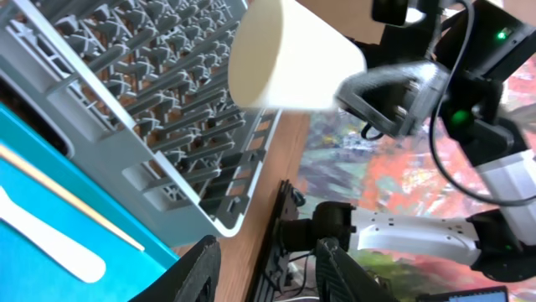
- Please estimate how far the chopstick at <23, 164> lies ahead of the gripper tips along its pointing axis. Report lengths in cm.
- 13.3 cm.
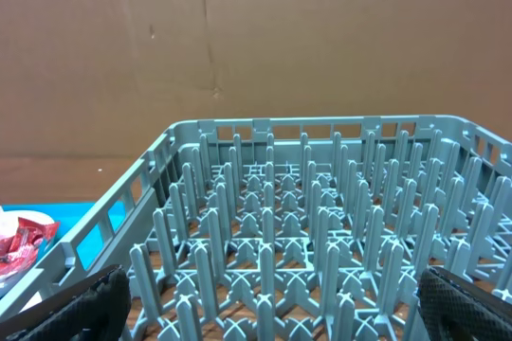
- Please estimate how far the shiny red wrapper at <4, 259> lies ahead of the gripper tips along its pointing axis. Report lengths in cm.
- 17.7 cm.
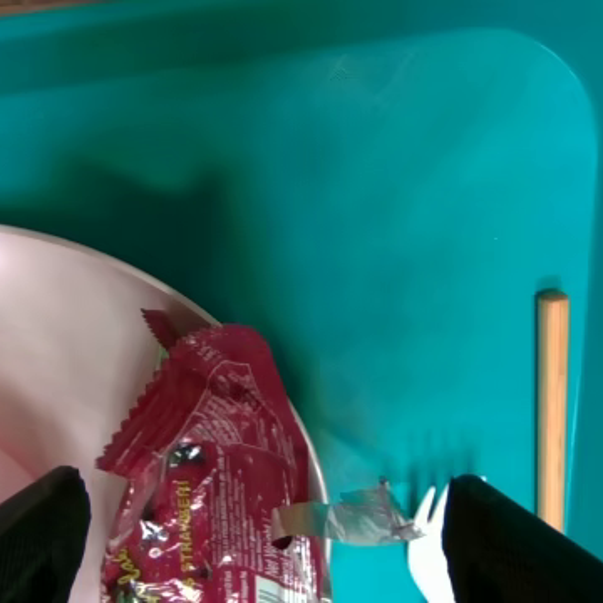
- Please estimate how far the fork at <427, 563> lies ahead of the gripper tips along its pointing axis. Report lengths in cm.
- 5.1 cm.
